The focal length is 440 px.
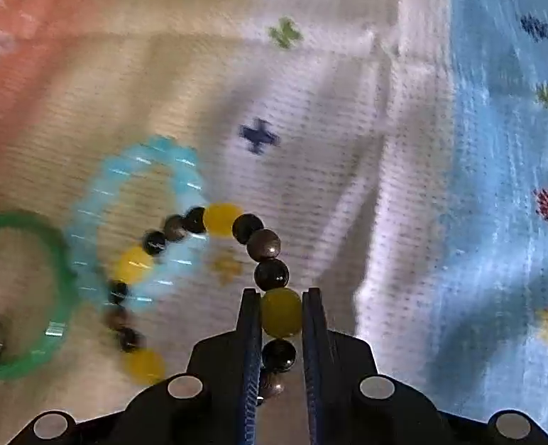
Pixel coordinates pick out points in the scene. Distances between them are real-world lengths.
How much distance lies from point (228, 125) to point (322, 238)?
6.5cm

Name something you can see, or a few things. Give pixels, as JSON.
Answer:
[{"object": "black-and-yellow bead bracelet", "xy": [219, 226]}, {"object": "light blue bead bracelet", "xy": [141, 228]}, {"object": "green bangle", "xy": [8, 293]}]

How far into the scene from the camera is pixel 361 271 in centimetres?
16.2

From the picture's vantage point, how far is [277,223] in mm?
171

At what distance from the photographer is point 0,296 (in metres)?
0.163

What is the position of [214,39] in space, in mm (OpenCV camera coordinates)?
(-30, -92, 205)

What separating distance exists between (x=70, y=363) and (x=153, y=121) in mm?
112

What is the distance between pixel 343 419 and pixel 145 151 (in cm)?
14.7

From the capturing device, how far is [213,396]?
0.077 meters

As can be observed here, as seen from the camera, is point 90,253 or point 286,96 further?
point 286,96

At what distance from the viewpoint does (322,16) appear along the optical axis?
20.4 cm

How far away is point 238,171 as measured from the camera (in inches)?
7.08

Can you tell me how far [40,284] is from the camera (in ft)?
0.542

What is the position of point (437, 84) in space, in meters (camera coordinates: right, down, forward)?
(0.077, -0.065, 0.189)

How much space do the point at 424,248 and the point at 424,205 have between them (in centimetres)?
1.9

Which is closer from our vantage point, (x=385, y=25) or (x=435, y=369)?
(x=435, y=369)

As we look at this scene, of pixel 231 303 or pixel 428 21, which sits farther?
pixel 428 21

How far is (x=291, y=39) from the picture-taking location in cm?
20.1
